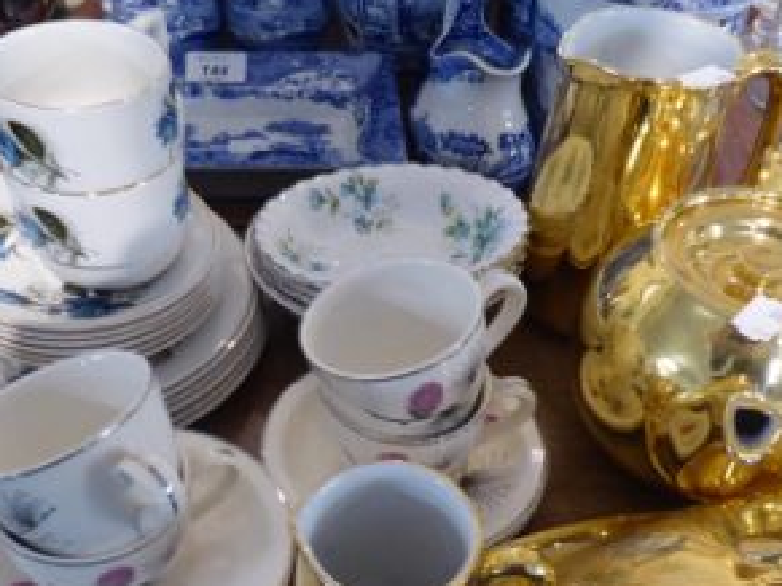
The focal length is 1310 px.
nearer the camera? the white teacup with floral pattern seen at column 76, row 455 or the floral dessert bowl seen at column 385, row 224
white teacup with floral pattern
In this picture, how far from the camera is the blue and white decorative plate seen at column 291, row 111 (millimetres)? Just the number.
830
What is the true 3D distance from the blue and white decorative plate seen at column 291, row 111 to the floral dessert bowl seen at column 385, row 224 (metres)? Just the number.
0.141
